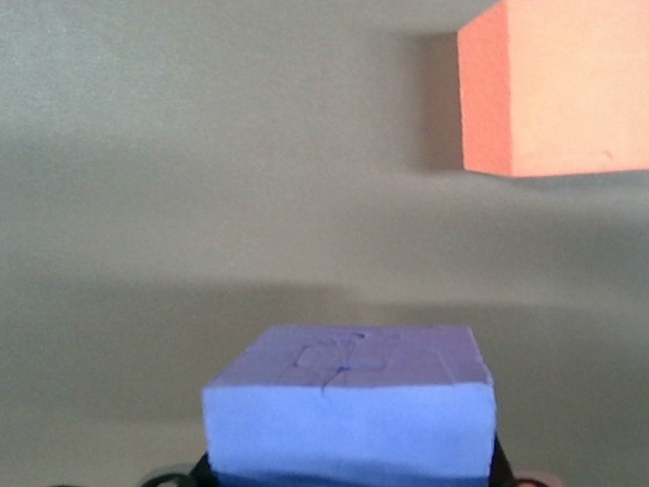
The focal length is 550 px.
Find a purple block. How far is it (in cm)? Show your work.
Pixel: (351, 434)
Edges: (209, 451), (492, 451)
Apparent span = 492 − 209 = 283 px
Physical span ≈ 6.0 cm
Depth = focal length × physical span / apparent span = 550 × 6.0 / 283 = 11.7 cm
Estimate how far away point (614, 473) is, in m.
0.279
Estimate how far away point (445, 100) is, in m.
0.234
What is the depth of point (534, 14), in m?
0.173
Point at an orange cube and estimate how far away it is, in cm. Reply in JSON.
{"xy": [569, 78], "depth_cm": 17.9}
